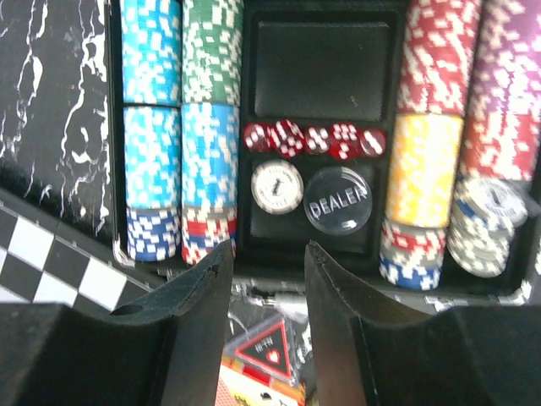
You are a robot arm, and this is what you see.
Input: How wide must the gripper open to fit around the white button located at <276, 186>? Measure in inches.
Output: Best guess: 1.5 inches.
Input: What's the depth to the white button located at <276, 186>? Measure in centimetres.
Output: Close to 25.3 centimetres.
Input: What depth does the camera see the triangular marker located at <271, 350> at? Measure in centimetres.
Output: Close to 28.1 centimetres.
